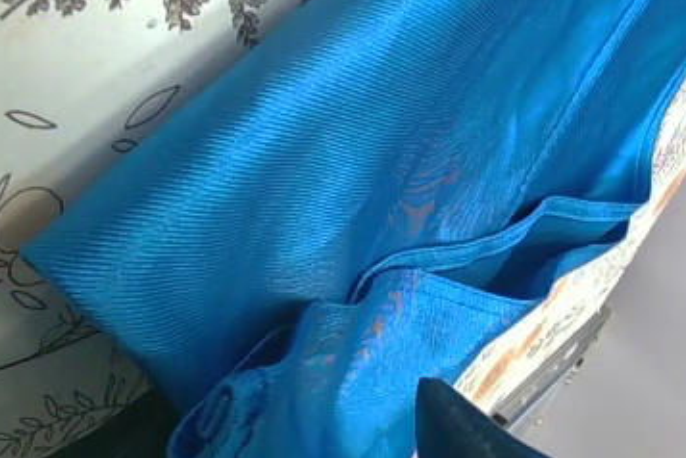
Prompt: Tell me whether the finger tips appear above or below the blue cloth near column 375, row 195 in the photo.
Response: below

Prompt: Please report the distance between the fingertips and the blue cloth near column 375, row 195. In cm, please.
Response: 4.1

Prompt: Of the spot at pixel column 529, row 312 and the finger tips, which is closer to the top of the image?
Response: the spot at pixel column 529, row 312

